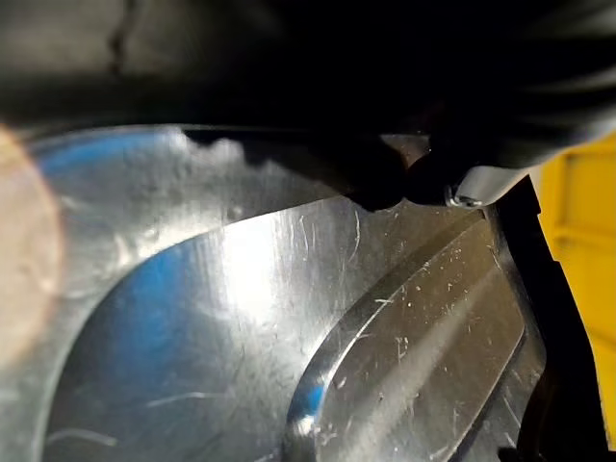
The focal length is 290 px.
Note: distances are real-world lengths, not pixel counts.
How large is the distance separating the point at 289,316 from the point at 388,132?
7.5 centimetres

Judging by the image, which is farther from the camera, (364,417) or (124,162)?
(364,417)

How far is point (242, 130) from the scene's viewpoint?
8.0 centimetres

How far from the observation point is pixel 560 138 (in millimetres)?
64

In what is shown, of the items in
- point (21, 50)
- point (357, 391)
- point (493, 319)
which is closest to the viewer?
point (21, 50)

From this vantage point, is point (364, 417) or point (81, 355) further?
point (364, 417)

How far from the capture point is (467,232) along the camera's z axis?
14.4 centimetres

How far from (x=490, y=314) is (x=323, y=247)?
113 millimetres

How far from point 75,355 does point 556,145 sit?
11.6cm

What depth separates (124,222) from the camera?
2.54 inches

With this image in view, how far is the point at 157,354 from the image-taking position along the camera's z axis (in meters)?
0.07

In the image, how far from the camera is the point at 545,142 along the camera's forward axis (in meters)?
0.07

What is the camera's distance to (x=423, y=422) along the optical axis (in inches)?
4.72

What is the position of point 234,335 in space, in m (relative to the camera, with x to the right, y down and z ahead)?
(-0.022, 0.026, 0.077)

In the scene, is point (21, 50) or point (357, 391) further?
point (357, 391)

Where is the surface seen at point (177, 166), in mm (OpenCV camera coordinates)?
(-33, -17, 69)

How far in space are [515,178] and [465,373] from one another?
4.07 inches

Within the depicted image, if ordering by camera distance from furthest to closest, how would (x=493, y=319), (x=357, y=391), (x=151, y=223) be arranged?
(x=493, y=319) → (x=357, y=391) → (x=151, y=223)

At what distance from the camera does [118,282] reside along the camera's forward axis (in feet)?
0.21

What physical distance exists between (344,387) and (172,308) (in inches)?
2.38

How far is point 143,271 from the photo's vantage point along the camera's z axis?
66 mm

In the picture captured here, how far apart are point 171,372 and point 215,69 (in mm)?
71

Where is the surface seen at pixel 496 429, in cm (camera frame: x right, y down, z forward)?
(9.4, 10.0, 15.0)
